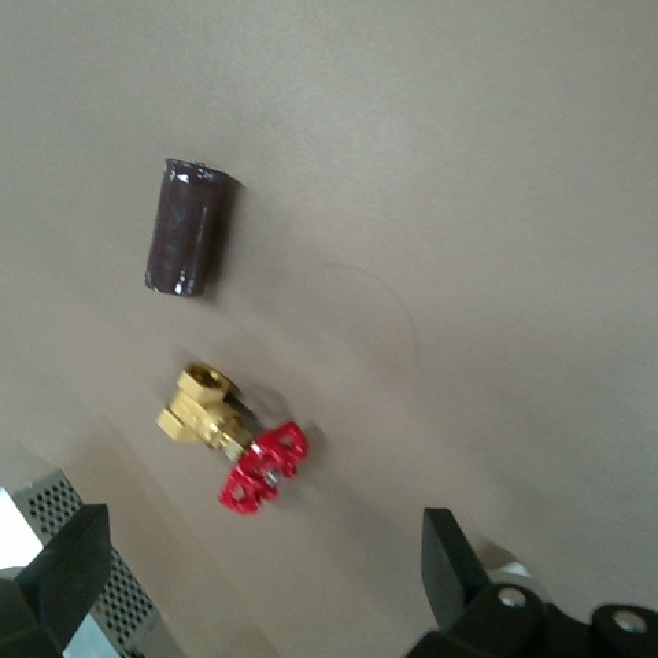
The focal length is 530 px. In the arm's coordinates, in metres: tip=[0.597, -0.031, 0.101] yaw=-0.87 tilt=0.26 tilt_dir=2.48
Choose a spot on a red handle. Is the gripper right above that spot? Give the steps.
Red handle: at (255, 473)
Spot straight below the gripper: (333, 427)
Offset right in the image ≈ -0.027 m
Offset up in the image ≈ -0.009 m
Image right, in the arm's axes = (cos(yaw), sin(yaw)) = (cos(-0.87), sin(-0.87)) = (0.645, -0.764)
Image up, in the arm's axes = (-sin(yaw), cos(yaw)) = (0.764, 0.645)
Move = offset right × image right + offset up × image up = -0.027 × (0.645, -0.764) + (-0.009) × (0.764, 0.645) = (-0.024, 0.015) m
New position = tip + move = (0.597, -0.031) + (-0.024, 0.015) = (0.573, -0.016) m
Length of the move = √((-0.024)² + 0.015²) = 0.028 m
Lined up (within 0.02 m)? 0.028 ≥ 0.02, so no
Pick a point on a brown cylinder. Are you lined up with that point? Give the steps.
Brown cylinder: at (185, 226)
Spot straight below the gripper: (333, 427)
Offset right in the image ≈ -0.063 m
Offset up in the image ≈ 0.100 m
Image right, in the arm's axes = (cos(yaw), sin(yaw)) = (cos(-0.87), sin(-0.87)) = (0.645, -0.764)
Image up, in the arm's axes = (-sin(yaw), cos(yaw)) = (0.764, 0.645)
Move = offset right × image right + offset up × image up = -0.063 × (0.645, -0.764) + 0.100 × (0.764, 0.645) = (0.036, 0.113) m
New position = tip + move = (0.597, -0.031) + (0.036, 0.113) = (0.633, 0.082) m
Length of the move = √(0.036² + 0.113²) = 0.119 m
Lined up (within 0.02 m)? 0.119 ≥ 0.02, so no
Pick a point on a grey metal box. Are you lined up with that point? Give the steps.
Grey metal box: at (124, 601)
Spot straight below the gripper: (333, 427)
Offset right in the image ≈ -0.123 m
Offset up in the image ≈ -0.108 m
Image right, in the arm's axes = (cos(yaw), sin(yaw)) = (cos(-0.87), sin(-0.87)) = (0.645, -0.764)
Image up, in the arm's axes = (-sin(yaw), cos(yaw)) = (0.764, 0.645)
Move = offset right × image right + offset up × image up = -0.123 × (0.645, -0.764) + (-0.108) × (0.764, 0.645) = (-0.162, 0.024) m
New position = tip + move = (0.597, -0.031) + (-0.162, 0.024) = (0.435, -0.007) m
Length of the move = √((-0.162)² + 0.024²) = 0.164 m
Lined up (within 0.02 m)? 0.164 ≥ 0.02, so no
